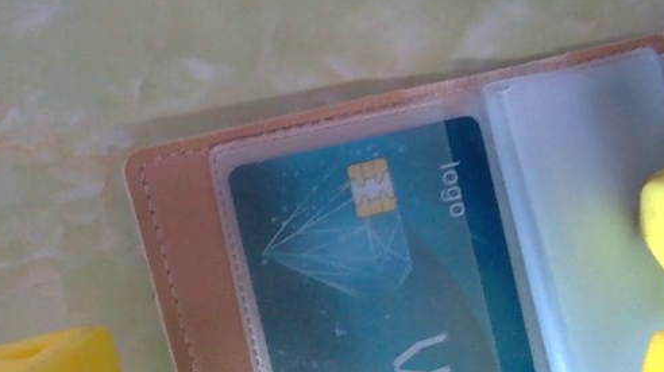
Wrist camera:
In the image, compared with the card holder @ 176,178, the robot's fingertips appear lower.
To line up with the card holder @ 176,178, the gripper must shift left.
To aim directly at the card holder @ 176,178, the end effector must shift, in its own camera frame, up.
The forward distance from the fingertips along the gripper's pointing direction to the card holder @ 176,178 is 2.4 cm.
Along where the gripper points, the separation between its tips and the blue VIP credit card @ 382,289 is 1.5 cm.
